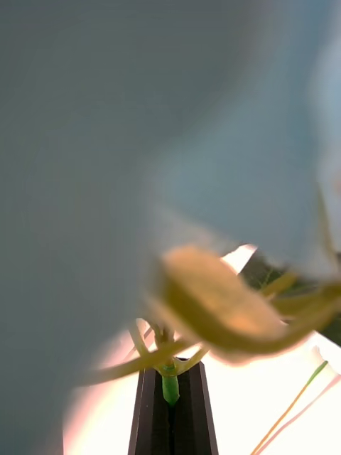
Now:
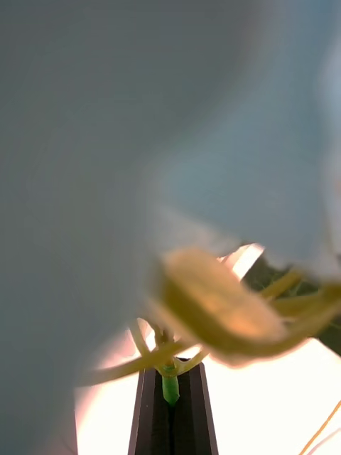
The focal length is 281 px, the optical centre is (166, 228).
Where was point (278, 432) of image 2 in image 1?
[249, 416]
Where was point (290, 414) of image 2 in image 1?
[260, 399]
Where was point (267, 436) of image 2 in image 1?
[238, 419]
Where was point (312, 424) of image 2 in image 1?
[278, 408]
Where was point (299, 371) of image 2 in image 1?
[270, 361]
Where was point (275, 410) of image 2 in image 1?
[247, 396]
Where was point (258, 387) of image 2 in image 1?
[233, 376]
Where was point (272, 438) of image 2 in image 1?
[243, 421]
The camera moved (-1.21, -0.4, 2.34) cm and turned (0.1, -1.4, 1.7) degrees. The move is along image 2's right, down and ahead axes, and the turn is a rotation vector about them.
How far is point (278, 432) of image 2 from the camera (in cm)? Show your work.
Same point in image 1: (249, 416)
Lens distortion: too large to triangulate
Estimated depth ≈ 33.6 cm
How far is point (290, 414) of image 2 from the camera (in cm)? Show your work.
Same point in image 1: (260, 399)
Lens distortion: small
With the camera's turn undone = (260, 399) rotated by (-0.1, 1.4, -1.7) degrees = (273, 398)
Disparity in x = 273 - 290 = -17 px
Pixels from centre = 273 - 166 = 107 px
Depth = (focal length · move right - pixels from centre · move ahead) / disparity = (281 · (-1.21) - 107 · 2.34) / (-17) = (-340.01 - 250.38) / (-17) = -590.39 / (-17) = 34.7 cm
